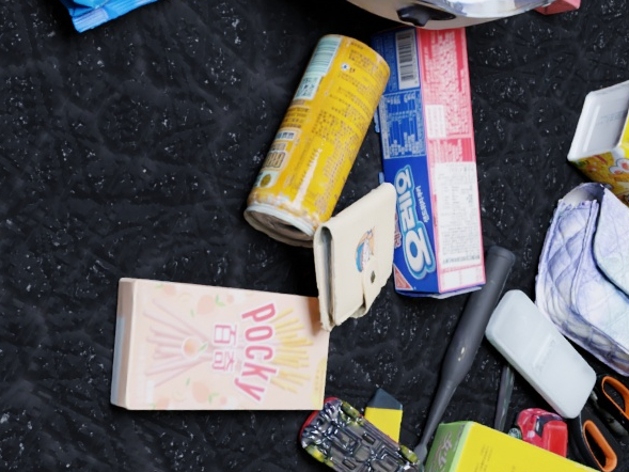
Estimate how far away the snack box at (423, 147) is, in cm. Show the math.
Endpoints: (417, 28), (440, 297)
Real span ≈ 21.4 cm
Span in pixels = √((440 - 417)² + (297 - 28)²) = 270 px
Focal length ≈ 980 px
Depth = focal length × real span / span in pixels = 980 × 21.4 / 270 = 77.7 cm
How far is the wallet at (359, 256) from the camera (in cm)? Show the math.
Endpoints: (391, 184), (326, 330)
Real span ≈ 11.8 cm
Span in pixels = √((391 - 326)² + (330 - 184)²) = 160 px
Depth = focal length × real span / span in pixels = 980 × 11.8 / 160 = 72.3 cm
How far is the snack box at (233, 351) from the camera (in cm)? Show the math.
Endpoints: (115, 343), (327, 357)
Real span ≈ 14.8 cm
Span in pixels = √((327 - 115)² + (357 - 343)²) = 212 px
Depth = focal length × real span / span in pixels = 980 × 14.8 / 212 = 68.4 cm
